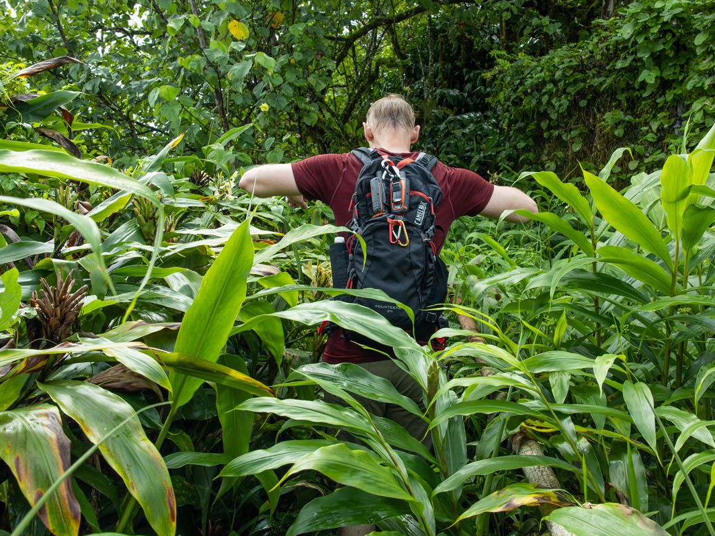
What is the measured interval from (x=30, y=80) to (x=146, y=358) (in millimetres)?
3614

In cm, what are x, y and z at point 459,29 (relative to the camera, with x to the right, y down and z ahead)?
(117, -274, 637)

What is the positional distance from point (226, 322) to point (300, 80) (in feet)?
9.40

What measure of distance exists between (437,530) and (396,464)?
0.17 meters

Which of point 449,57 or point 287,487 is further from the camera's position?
point 449,57

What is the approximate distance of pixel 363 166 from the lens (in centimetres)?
176

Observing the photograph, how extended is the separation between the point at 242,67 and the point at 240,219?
4.20ft

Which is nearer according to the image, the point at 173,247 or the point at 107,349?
the point at 107,349

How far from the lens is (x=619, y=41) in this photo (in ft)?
14.7

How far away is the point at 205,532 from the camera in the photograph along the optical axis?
3.21ft

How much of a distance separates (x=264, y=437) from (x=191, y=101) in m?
2.22

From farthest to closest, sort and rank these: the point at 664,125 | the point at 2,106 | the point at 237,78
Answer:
the point at 664,125 → the point at 237,78 → the point at 2,106

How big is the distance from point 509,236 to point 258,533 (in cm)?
255

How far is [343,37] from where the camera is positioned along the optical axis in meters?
5.09

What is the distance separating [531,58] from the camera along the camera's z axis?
5497 mm

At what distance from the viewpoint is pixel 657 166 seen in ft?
13.8

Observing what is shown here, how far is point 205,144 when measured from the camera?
121 inches

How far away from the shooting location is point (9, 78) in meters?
1.42

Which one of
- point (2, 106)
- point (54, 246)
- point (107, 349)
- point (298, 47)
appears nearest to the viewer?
point (107, 349)

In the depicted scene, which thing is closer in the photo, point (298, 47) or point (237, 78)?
point (237, 78)

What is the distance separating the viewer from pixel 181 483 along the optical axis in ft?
3.19

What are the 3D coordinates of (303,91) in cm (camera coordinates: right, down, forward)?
(-42, -136, 425)

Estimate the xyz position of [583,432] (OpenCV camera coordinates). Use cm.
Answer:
(40, 29, 100)
